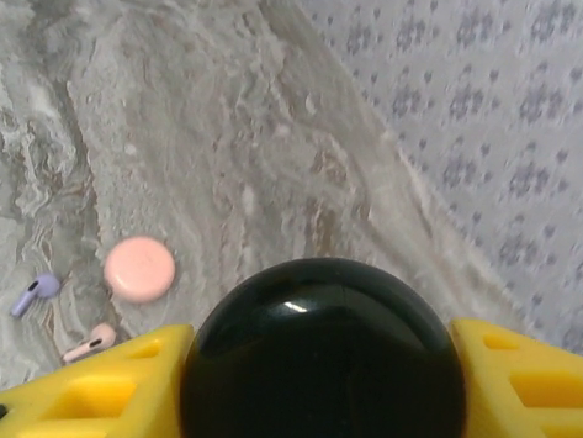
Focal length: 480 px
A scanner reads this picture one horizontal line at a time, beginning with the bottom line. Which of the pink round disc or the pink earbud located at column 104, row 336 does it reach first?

the pink earbud

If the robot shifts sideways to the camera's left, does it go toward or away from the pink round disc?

toward

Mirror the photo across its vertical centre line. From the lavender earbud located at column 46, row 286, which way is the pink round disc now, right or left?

left

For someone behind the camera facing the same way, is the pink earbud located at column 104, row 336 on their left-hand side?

yes

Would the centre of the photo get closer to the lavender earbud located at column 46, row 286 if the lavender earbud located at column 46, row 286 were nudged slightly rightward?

yes

